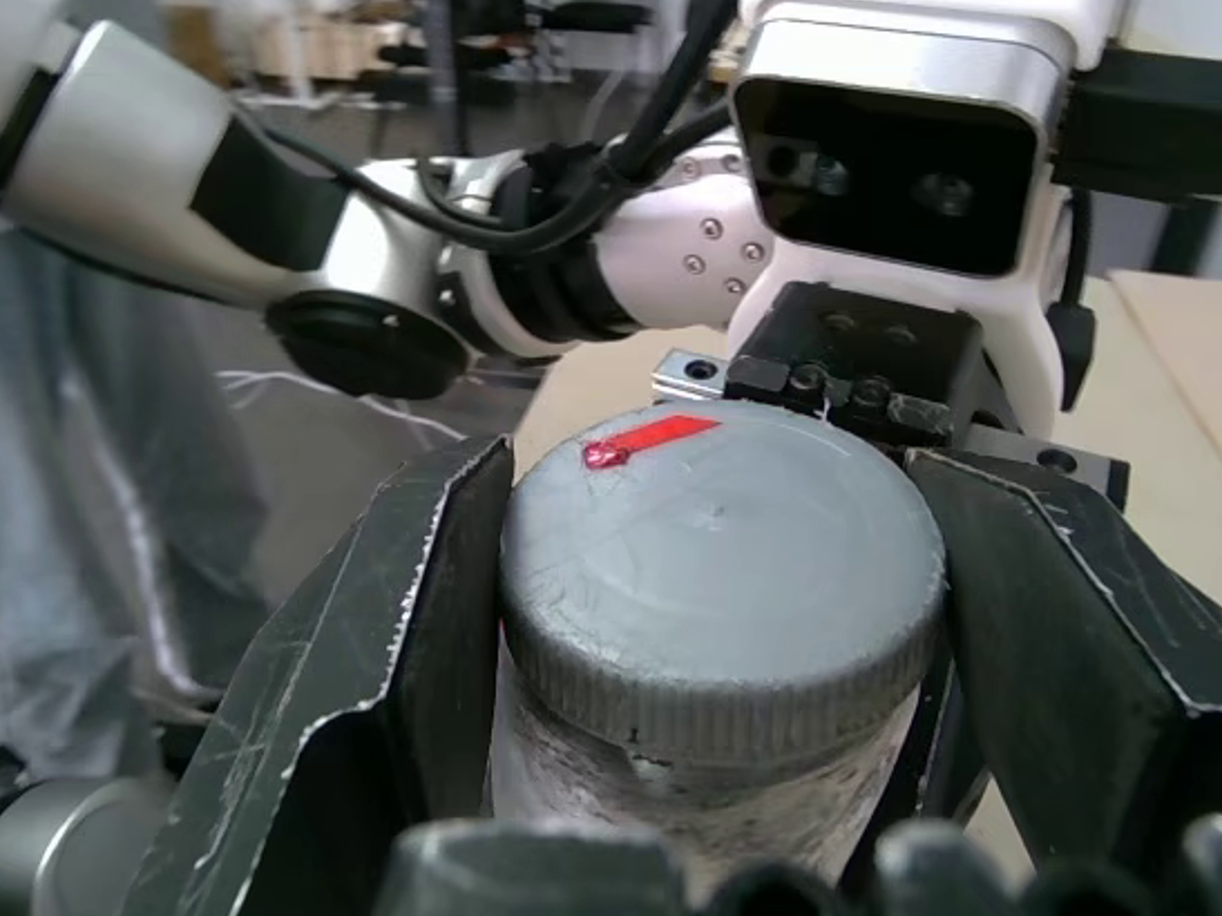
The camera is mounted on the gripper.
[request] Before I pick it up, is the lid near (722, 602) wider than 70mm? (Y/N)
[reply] N
